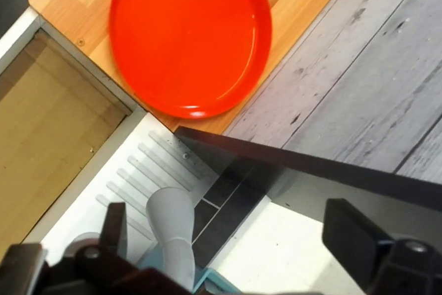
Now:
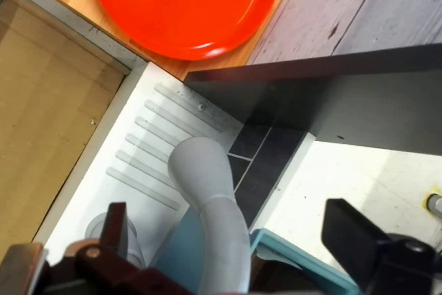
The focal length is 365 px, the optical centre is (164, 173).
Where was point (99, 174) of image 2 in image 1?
[90, 198]
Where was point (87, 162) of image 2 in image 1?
[81, 186]
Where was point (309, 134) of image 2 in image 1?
[266, 196]
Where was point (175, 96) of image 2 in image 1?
[164, 144]
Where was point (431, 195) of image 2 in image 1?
hidden
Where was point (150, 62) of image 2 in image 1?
[149, 113]
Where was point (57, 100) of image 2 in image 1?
[64, 126]
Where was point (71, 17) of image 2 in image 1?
[90, 64]
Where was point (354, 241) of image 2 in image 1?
on the gripper
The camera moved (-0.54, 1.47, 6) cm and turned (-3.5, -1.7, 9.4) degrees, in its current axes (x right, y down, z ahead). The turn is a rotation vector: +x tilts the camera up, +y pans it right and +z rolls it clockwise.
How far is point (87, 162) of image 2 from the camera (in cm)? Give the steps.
Same point in image 1: (81, 186)
Lens distortion: small
Without the rotation = (81, 186) rotated by (3.5, 1.7, -9.4) degrees = (94, 176)
Parallax in y = 176 - 162 = 14 px
Pixels from centre = 176 - 173 = 3 px
Depth = (focal length * move down - pixels from centre * move ahead) / parallax = (365 * 1.47 - 3 * 6) / 14 = (536.55 - 18) / 14 = 518.55 / 14 = 37.0 cm
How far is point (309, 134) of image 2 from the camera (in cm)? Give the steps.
Same point in image 1: (266, 196)
Lens distortion: small
Without the rotation = (266, 196) rotated by (3.5, 1.7, -9.4) degrees = (278, 156)
Parallax in x = 278 - 309 = -31 px
Pixels from centre = 278 - 164 = 114 px
Depth = (focal length * move right - pixels from centre * move ahead) / parallax = (365 * (-0.54) - 114 * 6) / (-31) = (-197.1 - 684) / (-31) = -881.1 / (-31) = 28.4 cm
